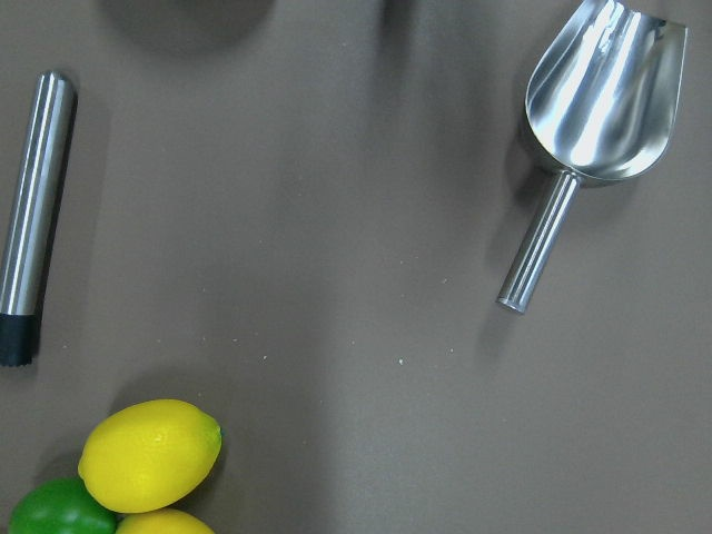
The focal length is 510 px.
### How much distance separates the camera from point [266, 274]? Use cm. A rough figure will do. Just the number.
37

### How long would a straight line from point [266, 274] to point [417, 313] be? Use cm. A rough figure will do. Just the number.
11

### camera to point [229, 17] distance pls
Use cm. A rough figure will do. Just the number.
37

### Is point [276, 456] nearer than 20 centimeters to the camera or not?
no

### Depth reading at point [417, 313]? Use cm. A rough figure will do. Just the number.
37

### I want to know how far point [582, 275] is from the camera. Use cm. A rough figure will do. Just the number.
37

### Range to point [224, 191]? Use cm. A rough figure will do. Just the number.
37

